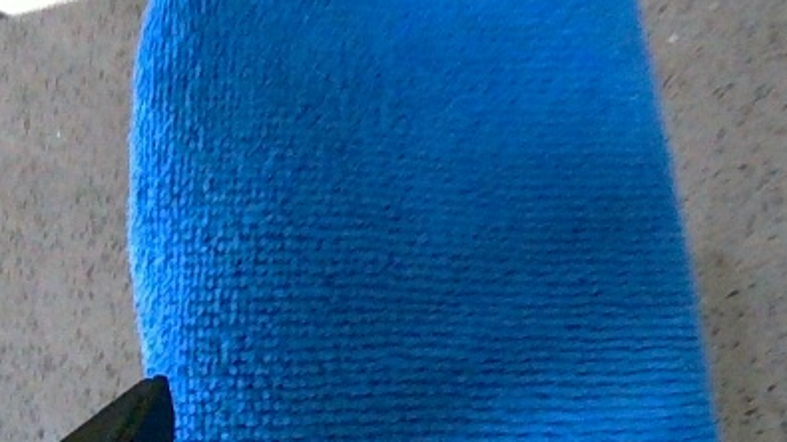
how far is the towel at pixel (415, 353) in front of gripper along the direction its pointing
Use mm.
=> approximately 31 millimeters
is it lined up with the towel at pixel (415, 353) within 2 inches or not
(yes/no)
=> yes
